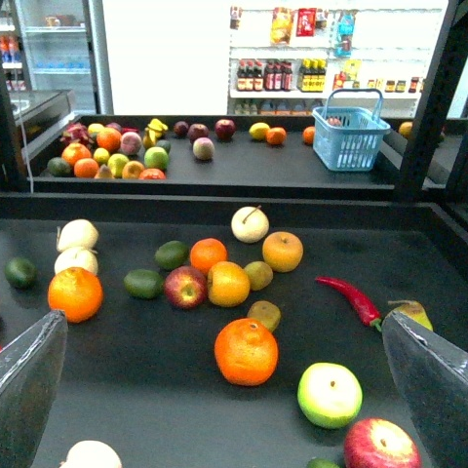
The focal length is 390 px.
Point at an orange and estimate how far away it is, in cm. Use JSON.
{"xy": [246, 351], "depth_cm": 55.5}
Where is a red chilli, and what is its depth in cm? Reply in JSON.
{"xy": [350, 297], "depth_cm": 74.7}
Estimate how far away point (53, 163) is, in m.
1.328
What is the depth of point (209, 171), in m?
1.459
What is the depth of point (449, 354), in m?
0.079
